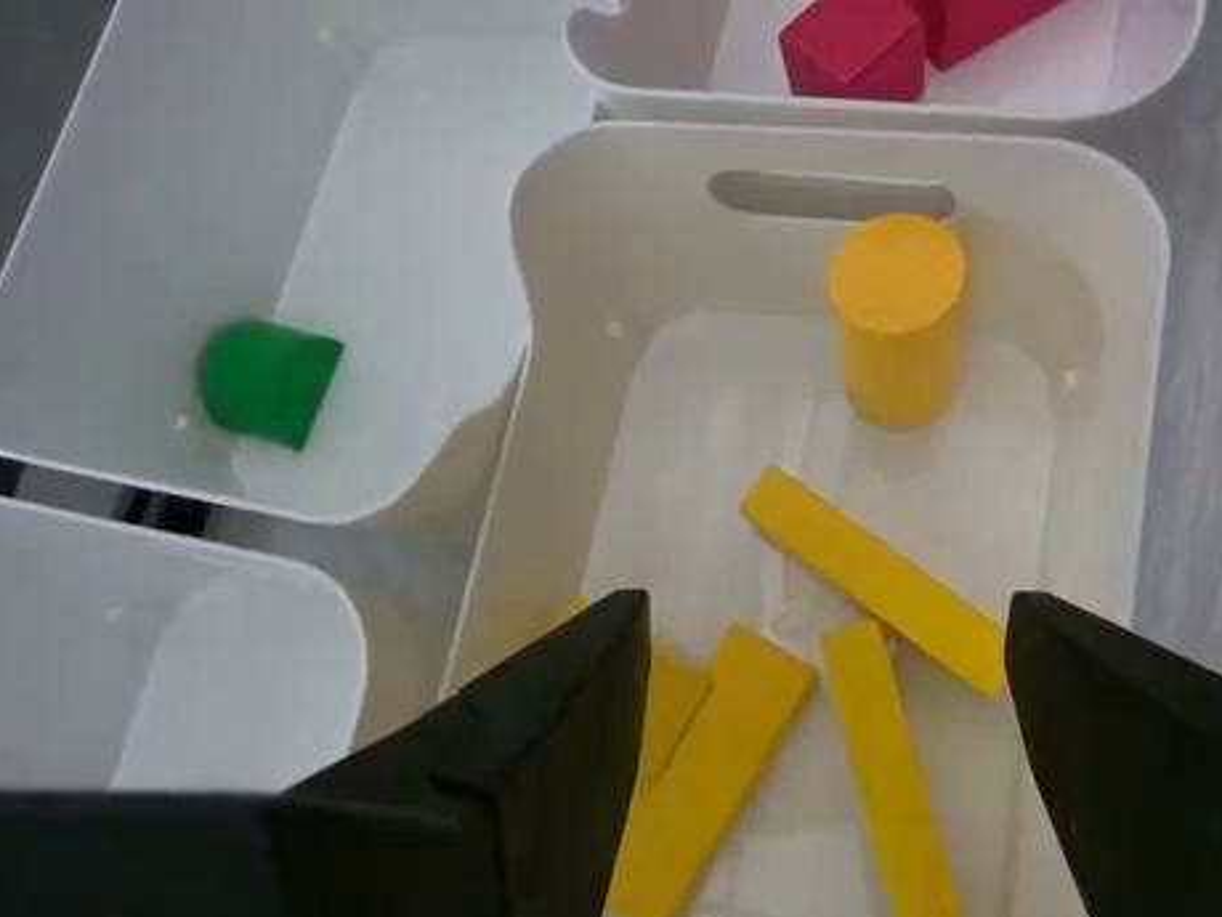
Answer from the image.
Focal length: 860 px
How wide does the hand have to open to take the lone green block?
Answer: about 4.0 cm
Which sits in front relative to the camera, the lone green block or the yellow bin?
Answer: the yellow bin
